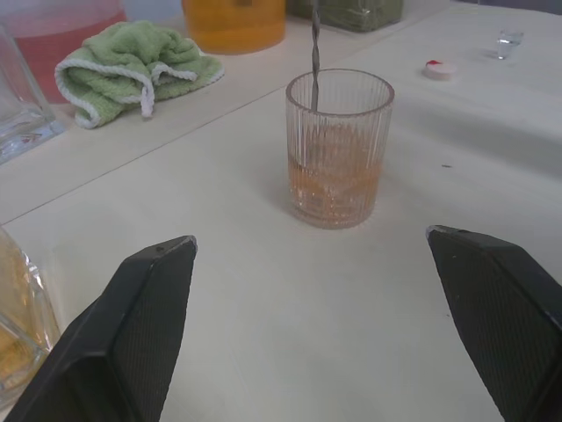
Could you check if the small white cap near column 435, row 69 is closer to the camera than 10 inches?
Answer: no
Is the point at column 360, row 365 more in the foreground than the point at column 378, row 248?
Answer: yes
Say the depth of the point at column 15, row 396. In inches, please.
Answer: 7.0 inches
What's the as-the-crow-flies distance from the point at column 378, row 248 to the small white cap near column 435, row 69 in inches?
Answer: 12.1 inches
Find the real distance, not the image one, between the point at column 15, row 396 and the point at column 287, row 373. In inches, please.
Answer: 5.6 inches
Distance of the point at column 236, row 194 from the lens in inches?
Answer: 11.5 inches
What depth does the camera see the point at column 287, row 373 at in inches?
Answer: 7.1 inches
